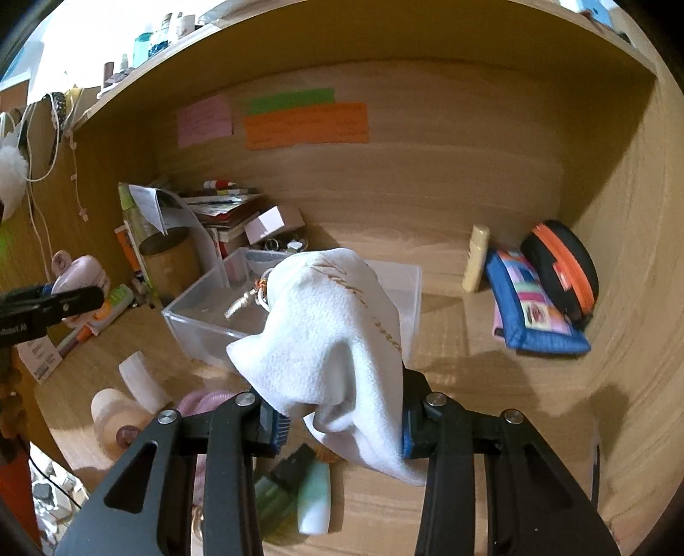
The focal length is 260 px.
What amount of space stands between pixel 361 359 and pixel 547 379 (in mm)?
284

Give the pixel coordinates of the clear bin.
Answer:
(201, 329)

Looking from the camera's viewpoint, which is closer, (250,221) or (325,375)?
(325,375)

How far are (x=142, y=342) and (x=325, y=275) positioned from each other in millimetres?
374

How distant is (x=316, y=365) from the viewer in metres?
0.072

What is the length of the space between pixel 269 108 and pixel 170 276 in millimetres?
303

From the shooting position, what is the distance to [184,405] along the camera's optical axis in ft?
0.624

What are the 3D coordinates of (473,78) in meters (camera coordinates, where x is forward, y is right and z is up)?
(0.245, 0.186, 0.284)

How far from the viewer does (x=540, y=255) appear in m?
0.256

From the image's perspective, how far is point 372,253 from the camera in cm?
43.7

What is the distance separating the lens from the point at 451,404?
0.073 m

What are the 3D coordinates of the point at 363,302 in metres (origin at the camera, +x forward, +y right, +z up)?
(0.084, 0.008, -0.006)

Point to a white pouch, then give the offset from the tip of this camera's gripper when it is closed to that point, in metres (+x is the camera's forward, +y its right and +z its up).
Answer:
[338, 338], offset (-0.055, -0.001, 0.021)

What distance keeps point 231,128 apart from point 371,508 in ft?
1.778

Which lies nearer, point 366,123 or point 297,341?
point 297,341

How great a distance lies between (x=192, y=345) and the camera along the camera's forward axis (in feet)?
0.841

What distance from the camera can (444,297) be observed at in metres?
0.365

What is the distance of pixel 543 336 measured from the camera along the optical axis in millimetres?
212

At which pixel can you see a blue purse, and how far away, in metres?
(534, 316), 0.225 metres

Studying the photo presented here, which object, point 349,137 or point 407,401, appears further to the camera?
point 349,137
